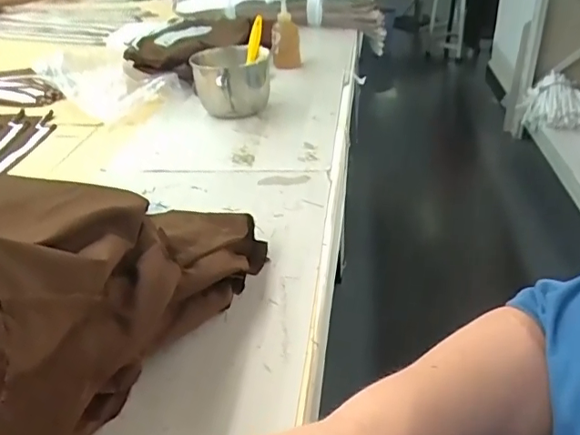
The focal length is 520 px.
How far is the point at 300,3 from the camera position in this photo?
1.259 m

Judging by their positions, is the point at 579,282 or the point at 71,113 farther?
the point at 71,113

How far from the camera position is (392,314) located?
5.908 feet

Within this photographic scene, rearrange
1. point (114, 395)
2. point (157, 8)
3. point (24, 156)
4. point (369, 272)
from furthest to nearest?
point (369, 272)
point (157, 8)
point (24, 156)
point (114, 395)

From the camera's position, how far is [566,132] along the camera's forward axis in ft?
7.791

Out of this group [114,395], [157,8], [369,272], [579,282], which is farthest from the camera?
[369,272]

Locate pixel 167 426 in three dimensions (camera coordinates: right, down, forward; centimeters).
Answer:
(-9.9, 17.1, 43.4)

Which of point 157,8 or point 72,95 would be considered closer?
point 72,95

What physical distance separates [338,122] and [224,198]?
0.287m

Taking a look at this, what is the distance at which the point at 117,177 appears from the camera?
81.2 centimetres

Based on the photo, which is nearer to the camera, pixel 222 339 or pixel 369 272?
pixel 222 339

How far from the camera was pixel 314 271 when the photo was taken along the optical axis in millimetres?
587

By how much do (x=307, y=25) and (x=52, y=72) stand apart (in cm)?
65.9

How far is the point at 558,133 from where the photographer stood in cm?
238.2

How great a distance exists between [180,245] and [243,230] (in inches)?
2.90

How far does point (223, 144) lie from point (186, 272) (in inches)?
15.35

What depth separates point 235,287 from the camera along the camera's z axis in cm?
54.1

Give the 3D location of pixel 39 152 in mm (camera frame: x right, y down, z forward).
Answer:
(-424, -110, 911)

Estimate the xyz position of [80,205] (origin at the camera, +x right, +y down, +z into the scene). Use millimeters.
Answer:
(-186, -11, 476)

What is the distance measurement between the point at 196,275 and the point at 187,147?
386 mm

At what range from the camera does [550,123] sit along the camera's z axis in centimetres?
251.6

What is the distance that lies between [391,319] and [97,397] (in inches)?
59.00

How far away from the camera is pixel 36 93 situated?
106.8cm
